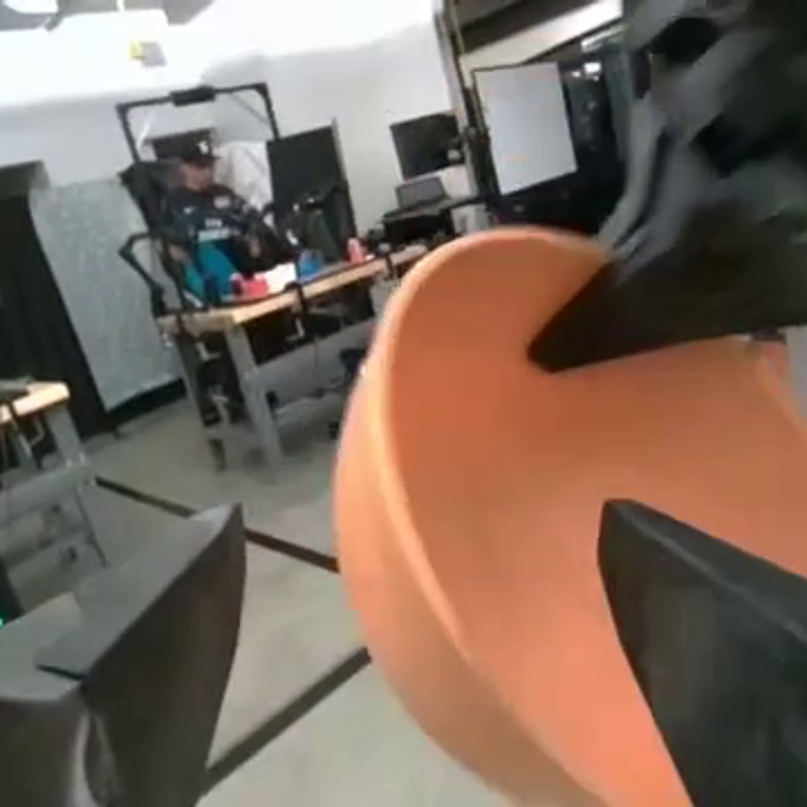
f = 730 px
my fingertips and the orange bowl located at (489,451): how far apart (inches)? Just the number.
4.2
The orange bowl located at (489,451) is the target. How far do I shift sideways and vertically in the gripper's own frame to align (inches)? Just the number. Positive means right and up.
[1.2, -1.1]
